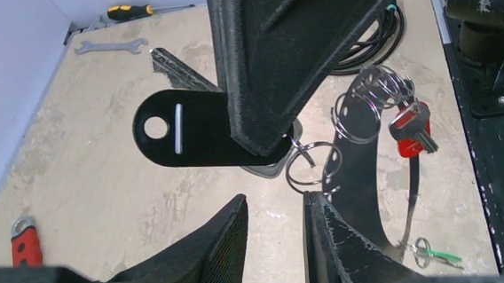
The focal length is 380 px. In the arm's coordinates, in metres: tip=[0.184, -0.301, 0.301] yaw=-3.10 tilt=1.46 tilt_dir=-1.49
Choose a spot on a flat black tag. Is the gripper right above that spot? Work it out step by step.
Flat black tag: at (176, 129)
Where the gripper would land: (279, 198)
Error right in the picture ≈ -0.011 m
Error up in the picture ≈ -0.003 m
Picture right, in the arm's axes = (cos(yaw), sin(yaw)) = (cos(-3.10), sin(-3.10)) = (-0.999, -0.042)
Picture up, in the arm's axes = (-sin(yaw), cos(yaw)) = (0.042, -0.999)
Move = error right × picture right + error up × picture up = -0.011 × (-0.999, -0.042) + (-0.003) × (0.042, -0.999) = (0.011, 0.003) m
Target = tip + move = (0.184, -0.301) + (0.011, 0.003) = (0.195, -0.298) m
Distance to move = √(0.011² + 0.003²) = 0.011 m
Lined up (within 0.02 m)? 0.011 < 0.02, so yes
